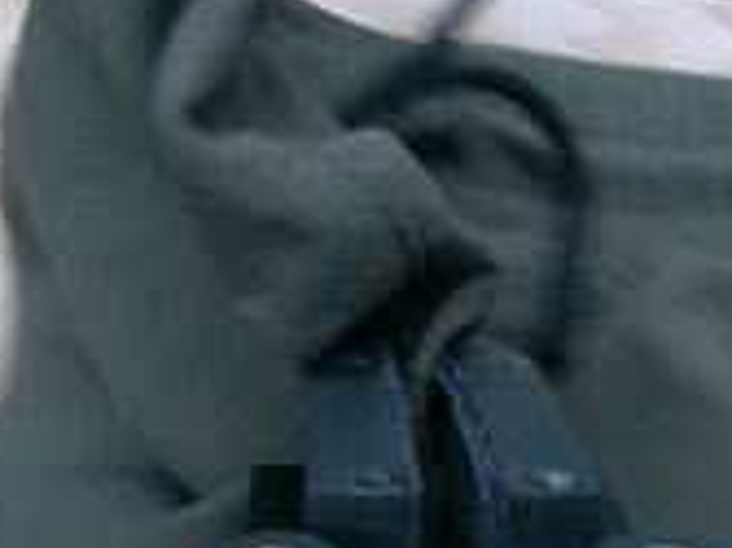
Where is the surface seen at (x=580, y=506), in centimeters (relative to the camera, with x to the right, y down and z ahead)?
(1.7, 1.9, 7.6)

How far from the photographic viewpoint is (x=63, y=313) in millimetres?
231

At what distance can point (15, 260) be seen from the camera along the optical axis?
0.814ft

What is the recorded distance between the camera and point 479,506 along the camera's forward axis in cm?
8.0

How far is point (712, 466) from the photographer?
18.9 centimetres

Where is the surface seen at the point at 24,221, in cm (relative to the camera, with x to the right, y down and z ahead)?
(-9.2, -1.4, 25.6)

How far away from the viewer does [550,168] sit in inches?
8.93

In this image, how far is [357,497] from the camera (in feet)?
0.253

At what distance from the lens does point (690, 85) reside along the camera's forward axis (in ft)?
0.778

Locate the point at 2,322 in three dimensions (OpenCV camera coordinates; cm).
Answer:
(-9.2, 1.2, 23.6)

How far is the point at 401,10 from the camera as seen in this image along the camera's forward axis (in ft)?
0.906

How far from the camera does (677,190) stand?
0.225 meters
